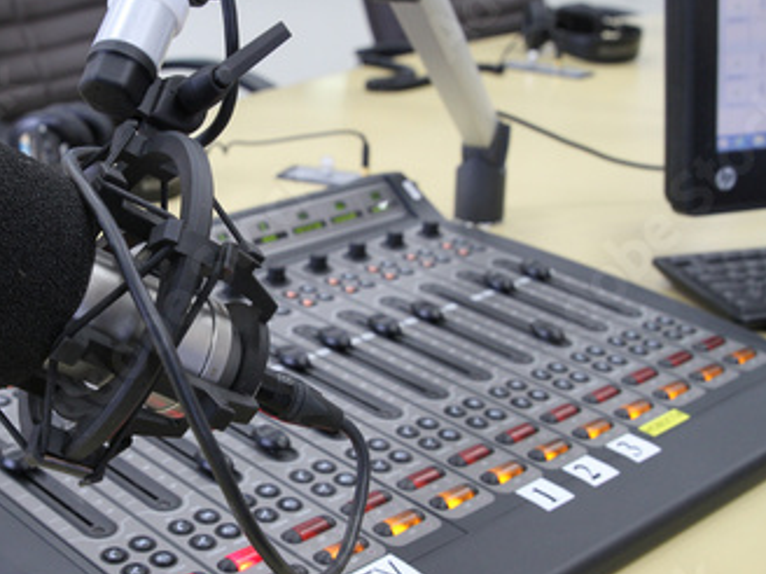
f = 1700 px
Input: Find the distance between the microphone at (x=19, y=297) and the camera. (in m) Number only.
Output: 0.713
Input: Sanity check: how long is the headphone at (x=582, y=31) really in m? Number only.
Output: 0.154
